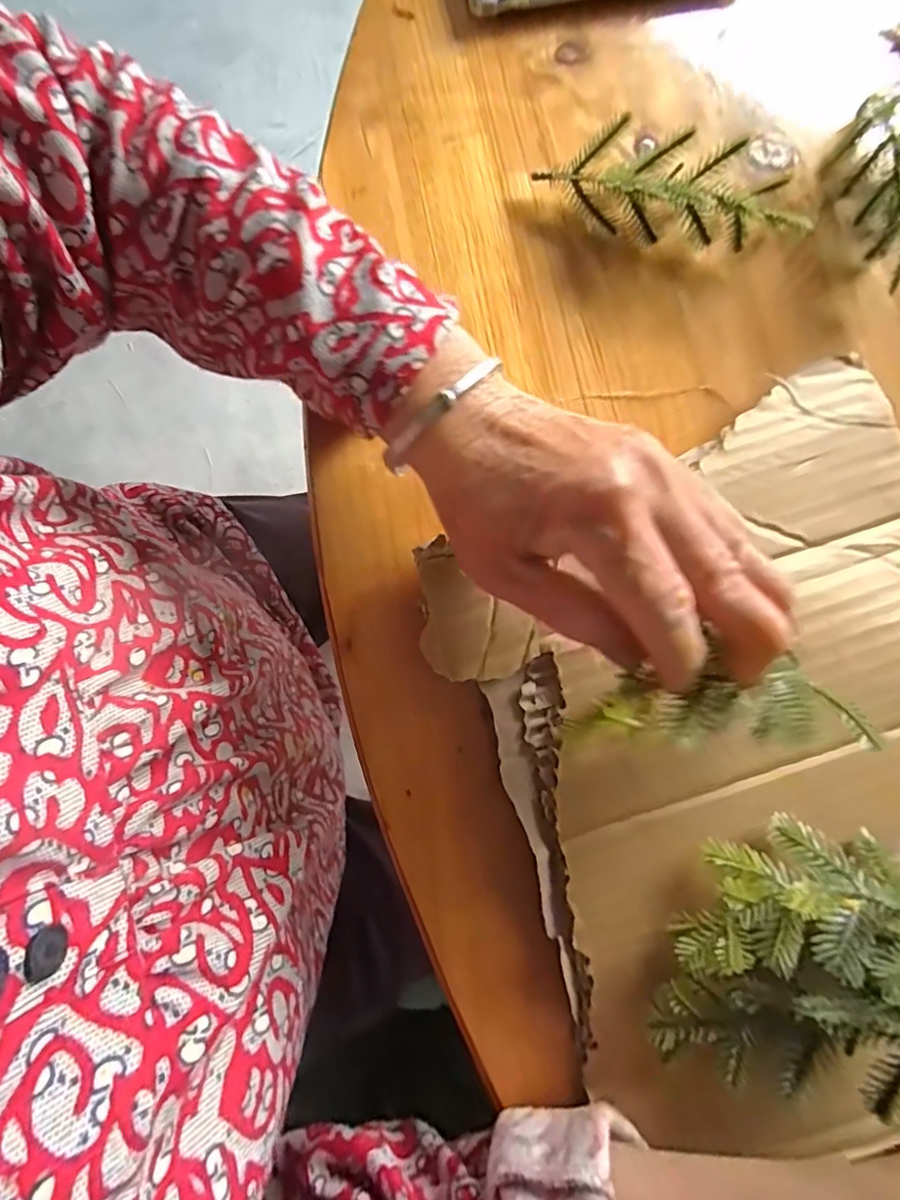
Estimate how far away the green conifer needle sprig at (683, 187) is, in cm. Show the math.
Endpoints: (532, 171), (812, 226)
Physical span ≈ 14.4 cm
Apparent span = √((812 − 532)² + (226 − 171)²) = 285 px
Focal length ≈ 560 px
Distance from the camera = focal length × physical span / apparent span = 560 × 14.4 / 285 = 28.3 cm
